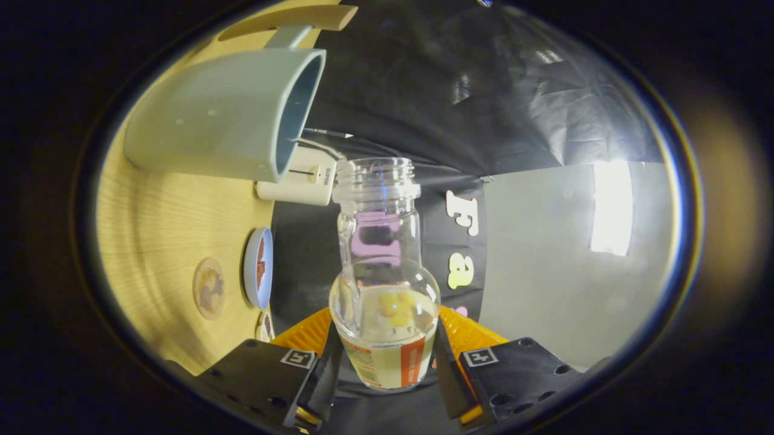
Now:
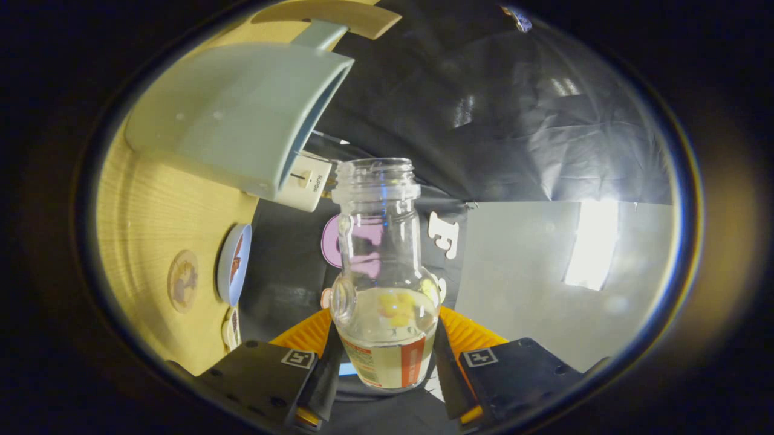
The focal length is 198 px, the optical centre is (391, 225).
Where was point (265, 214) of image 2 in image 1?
[284, 216]
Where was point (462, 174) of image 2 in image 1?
[471, 150]
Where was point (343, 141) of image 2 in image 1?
[347, 135]
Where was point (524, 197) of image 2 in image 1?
[536, 165]
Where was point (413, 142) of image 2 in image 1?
[415, 125]
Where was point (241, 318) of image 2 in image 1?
[274, 321]
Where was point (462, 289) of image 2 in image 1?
[489, 266]
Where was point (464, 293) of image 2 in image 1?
[491, 270]
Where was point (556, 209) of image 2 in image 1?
[571, 173]
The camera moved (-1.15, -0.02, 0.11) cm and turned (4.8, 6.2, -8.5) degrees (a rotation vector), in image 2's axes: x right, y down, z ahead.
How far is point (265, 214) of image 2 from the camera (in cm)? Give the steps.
Match in image 1: (284, 216)
Lens distortion: too large to triangulate
Estimated depth ≈ 70.5 cm
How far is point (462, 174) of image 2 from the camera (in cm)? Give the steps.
Match in image 1: (471, 150)
Lens distortion: too large to triangulate
Estimated depth ≈ 113.8 cm
